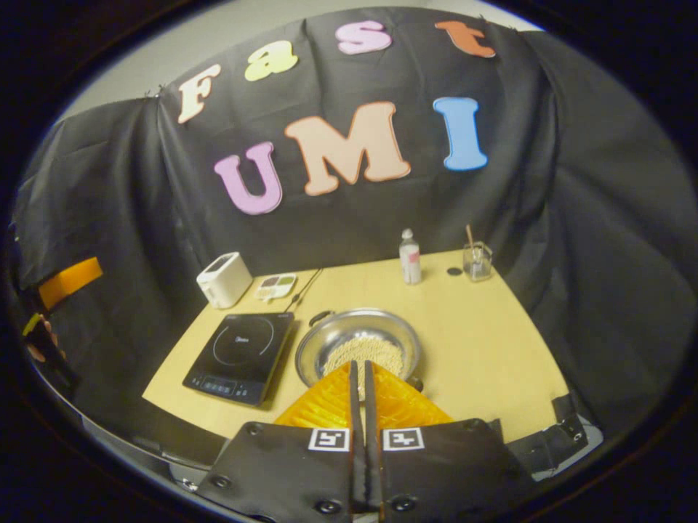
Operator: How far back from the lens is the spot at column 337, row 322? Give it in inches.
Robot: The depth is 22.1 inches.
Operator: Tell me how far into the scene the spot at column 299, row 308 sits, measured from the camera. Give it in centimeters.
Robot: Looks like 76.2 centimeters.
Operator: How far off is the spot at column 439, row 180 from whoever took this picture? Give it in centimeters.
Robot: Roughly 69.9 centimeters.
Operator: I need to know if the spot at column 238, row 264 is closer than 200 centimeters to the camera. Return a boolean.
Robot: True
